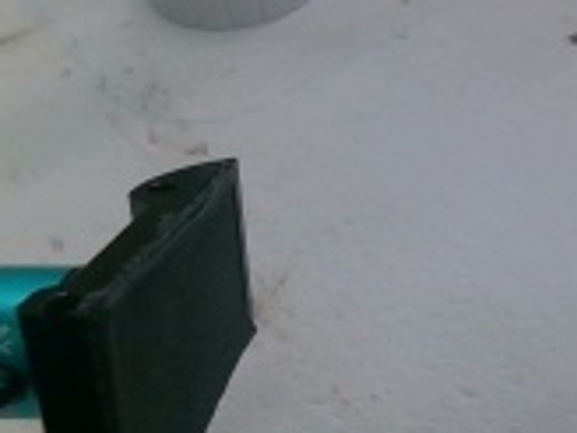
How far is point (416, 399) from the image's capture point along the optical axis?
0.157m

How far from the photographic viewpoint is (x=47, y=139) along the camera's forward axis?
228mm

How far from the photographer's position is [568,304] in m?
0.164

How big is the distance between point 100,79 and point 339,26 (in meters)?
0.073

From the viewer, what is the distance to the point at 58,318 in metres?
0.075

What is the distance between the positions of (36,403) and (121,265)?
16mm

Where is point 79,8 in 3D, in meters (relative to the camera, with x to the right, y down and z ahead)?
(-0.066, -0.068, 0.267)

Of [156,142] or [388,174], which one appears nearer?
[388,174]

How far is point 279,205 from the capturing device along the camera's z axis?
0.197 metres

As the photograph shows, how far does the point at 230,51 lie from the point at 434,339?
0.119 metres

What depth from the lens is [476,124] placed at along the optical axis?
0.673ft

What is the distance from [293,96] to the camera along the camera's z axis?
0.224 metres

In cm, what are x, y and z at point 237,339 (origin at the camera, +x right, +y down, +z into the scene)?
(-0.6, 1.7, 10.8)

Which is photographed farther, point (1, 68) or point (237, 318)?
point (1, 68)

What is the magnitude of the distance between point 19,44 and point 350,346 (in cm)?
15.5

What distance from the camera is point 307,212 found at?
19.5cm

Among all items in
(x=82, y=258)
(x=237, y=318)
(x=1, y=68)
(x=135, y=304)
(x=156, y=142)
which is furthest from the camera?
(x=1, y=68)

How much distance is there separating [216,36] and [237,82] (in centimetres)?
2.5

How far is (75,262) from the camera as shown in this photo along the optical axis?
0.197 meters

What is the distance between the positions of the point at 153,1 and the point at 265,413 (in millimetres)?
152

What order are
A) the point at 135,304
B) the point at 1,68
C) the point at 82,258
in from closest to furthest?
the point at 135,304 < the point at 82,258 < the point at 1,68

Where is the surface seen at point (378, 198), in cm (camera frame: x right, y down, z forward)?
(2.3, -0.4, 19.4)

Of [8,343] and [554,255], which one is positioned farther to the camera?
[554,255]
